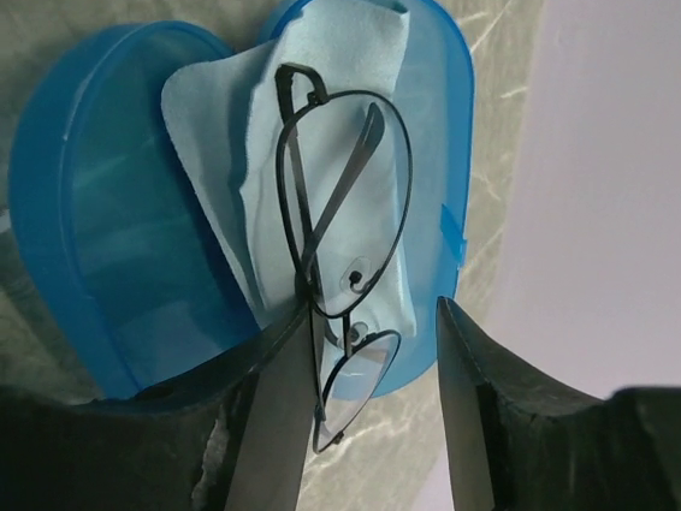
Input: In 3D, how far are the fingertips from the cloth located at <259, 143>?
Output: About 2.6 inches
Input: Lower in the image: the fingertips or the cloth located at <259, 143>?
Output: The fingertips
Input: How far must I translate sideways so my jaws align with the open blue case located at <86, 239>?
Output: Left 2.2 inches
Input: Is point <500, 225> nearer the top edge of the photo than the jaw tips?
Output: Yes
